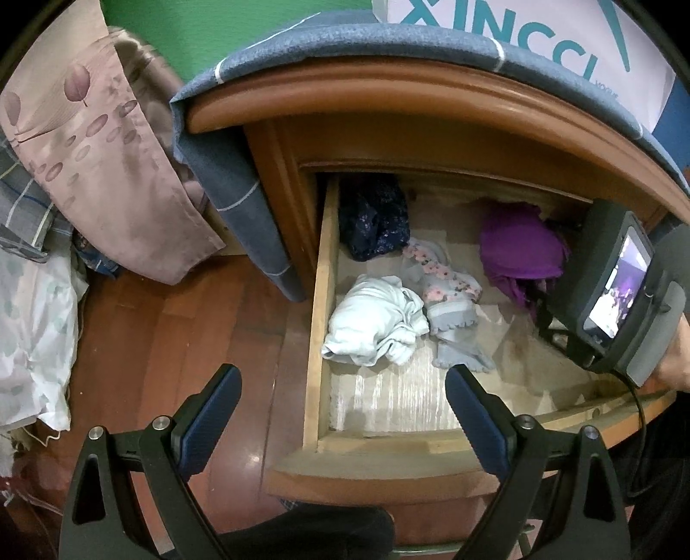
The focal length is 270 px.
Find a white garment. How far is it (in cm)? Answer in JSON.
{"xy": [375, 323], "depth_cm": 19.5}
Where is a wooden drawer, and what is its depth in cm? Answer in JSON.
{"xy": [320, 301], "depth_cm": 20.4}
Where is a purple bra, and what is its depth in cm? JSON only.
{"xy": [517, 250], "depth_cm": 22.2}
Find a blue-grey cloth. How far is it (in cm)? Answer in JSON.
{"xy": [242, 181], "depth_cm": 16.9}
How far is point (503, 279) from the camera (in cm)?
25.2
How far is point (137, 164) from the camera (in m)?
0.340
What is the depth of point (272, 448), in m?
0.440
